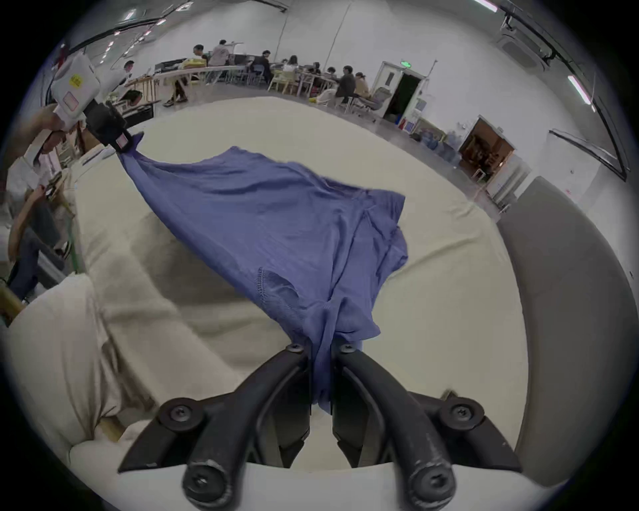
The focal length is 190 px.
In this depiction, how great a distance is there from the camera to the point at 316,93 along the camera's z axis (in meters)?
4.248

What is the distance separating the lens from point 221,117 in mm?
639

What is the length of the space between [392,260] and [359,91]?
5.601 m

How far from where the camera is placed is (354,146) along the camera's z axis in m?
0.740

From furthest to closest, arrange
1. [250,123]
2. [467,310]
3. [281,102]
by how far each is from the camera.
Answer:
[281,102], [250,123], [467,310]

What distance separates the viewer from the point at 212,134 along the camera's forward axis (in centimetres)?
51.8

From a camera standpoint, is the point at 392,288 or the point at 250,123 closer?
the point at 392,288

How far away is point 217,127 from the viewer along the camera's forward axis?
0.563 meters

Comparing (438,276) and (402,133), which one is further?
(402,133)

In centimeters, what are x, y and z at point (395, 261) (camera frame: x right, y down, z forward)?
(15.3, 1.2, 36.0)

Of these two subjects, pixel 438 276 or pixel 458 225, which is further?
pixel 458 225

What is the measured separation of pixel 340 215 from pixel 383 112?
7.121m

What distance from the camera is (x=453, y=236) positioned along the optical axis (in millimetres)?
533

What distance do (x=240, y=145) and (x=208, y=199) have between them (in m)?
0.293

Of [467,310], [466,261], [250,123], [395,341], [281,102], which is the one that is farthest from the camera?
[281,102]

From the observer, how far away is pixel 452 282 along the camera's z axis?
0.394m

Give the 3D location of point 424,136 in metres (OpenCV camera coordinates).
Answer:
(3.250, -3.687, 4.480)

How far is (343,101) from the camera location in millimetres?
3841

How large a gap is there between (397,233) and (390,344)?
0.258m

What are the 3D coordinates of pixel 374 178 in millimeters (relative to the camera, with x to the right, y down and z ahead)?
(187, -261, 587)

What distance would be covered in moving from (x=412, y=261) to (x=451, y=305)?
0.139 m

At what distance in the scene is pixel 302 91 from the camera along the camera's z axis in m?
4.227

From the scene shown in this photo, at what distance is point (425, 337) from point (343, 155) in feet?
2.078
